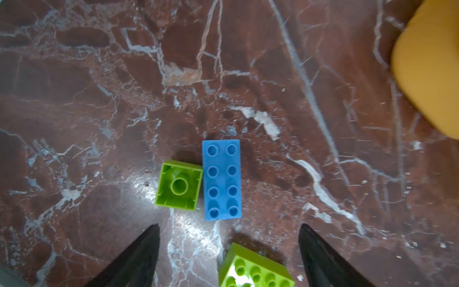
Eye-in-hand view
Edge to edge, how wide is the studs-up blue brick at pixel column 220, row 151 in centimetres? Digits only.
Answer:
3.2
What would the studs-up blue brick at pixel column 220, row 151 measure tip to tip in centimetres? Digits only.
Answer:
6.3
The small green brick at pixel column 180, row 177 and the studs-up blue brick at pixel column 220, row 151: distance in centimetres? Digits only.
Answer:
3.7
